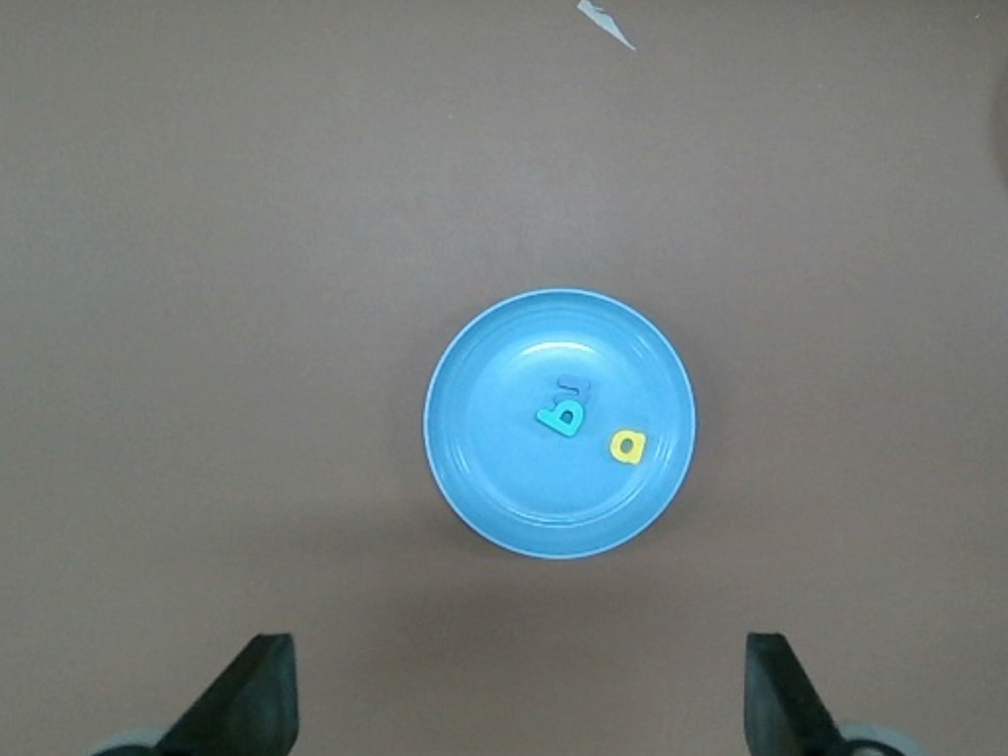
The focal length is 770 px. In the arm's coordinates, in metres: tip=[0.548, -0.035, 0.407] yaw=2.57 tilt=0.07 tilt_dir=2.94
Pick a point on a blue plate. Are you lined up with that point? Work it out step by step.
Blue plate: at (558, 404)
Going straight down, the gripper lands at: (521, 413)
Offset right in the image ≈ 0.028 m
Offset up in the image ≈ 0.007 m
Image right, in the arm's axes = (cos(yaw), sin(yaw)) = (cos(2.57), sin(2.57)) = (-0.841, 0.541)
Image up, in the arm's axes = (-sin(yaw), cos(yaw)) = (-0.541, -0.841)
Move = offset right · image right + offset up · image up = 0.028 · (-0.841, 0.541) + 0.007 · (-0.541, -0.841) = (-0.027, 0.009) m
New position = tip + move = (0.548, -0.035) + (-0.027, 0.009) = (0.521, -0.026) m
Distance to move = √((-0.027)² + 0.009²) = 0.028 m
Lined up (within 0.02 m)? 0.028 ≥ 0.02, so no
